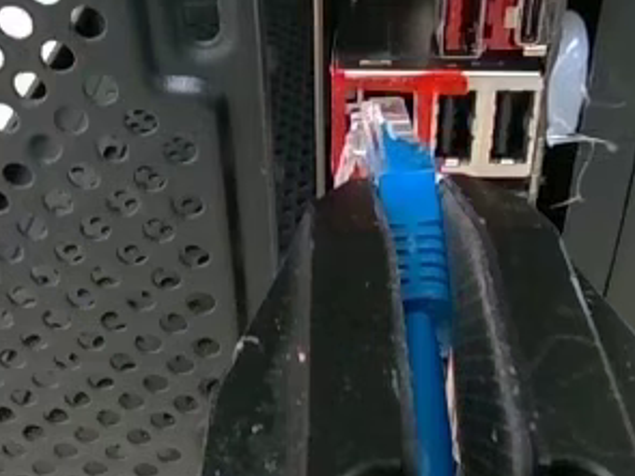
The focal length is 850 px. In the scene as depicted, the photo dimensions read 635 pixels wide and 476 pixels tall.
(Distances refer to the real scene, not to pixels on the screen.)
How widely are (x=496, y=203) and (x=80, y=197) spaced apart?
7.7cm

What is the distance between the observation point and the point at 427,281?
8.8 centimetres

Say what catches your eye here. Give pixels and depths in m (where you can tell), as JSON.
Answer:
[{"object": "red-edged connector strip", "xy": [410, 80], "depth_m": 0.128}, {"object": "blue ethernet cable", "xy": [414, 259]}]

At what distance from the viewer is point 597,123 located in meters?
0.132

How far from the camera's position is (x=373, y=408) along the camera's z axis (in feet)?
0.205

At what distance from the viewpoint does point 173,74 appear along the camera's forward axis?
0.412 feet

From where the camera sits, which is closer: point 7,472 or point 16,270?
point 16,270

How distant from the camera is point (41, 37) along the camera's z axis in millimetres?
120

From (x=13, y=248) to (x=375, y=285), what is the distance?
93 millimetres

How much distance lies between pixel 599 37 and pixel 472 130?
0.024 m

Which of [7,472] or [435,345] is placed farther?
[7,472]

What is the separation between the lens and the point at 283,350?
0.231 feet

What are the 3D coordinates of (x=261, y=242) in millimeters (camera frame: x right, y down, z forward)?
(-9, 0, 146)

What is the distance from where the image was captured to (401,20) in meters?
0.129

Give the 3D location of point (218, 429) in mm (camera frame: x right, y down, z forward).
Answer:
(-7, 14, 67)

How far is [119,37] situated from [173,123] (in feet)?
0.053

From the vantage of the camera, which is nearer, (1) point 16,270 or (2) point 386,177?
(2) point 386,177

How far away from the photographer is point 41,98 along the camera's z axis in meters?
0.127
